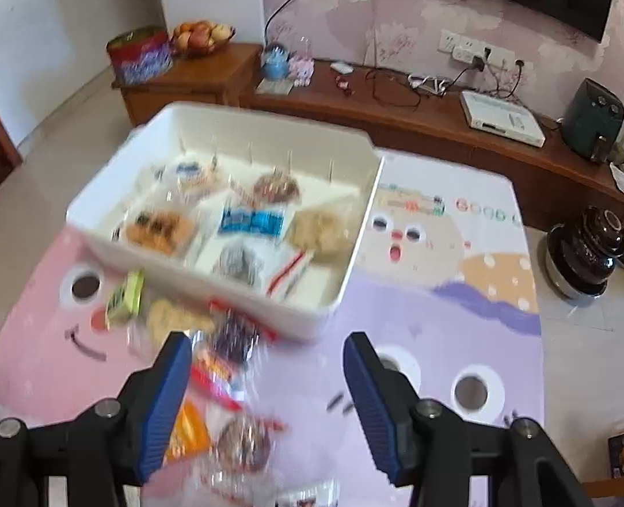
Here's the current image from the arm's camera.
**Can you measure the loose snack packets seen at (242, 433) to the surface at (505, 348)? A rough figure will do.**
29cm

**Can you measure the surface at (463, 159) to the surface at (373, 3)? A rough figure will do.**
71cm

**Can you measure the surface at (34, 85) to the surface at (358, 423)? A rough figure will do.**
243cm

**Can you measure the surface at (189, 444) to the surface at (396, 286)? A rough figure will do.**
27cm

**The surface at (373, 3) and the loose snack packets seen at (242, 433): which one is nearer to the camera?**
The loose snack packets seen at (242, 433)

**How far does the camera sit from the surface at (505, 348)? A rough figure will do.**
34cm

